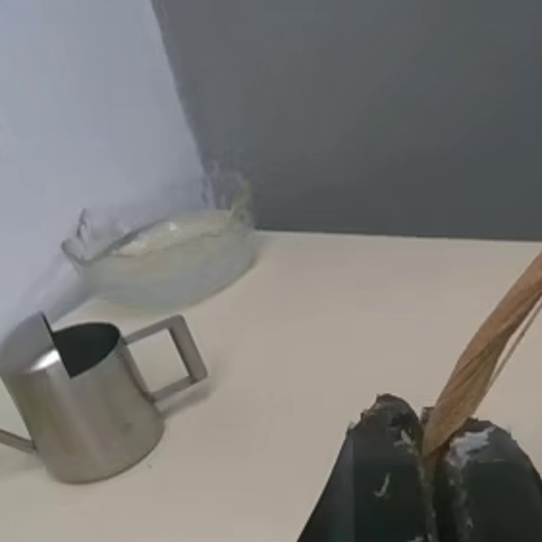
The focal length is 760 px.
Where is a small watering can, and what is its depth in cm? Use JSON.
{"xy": [87, 406], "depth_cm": 42.5}
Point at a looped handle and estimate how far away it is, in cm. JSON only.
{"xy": [533, 284], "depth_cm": 9.0}
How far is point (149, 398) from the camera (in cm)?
46.6
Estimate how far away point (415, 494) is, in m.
0.072
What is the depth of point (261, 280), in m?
0.642
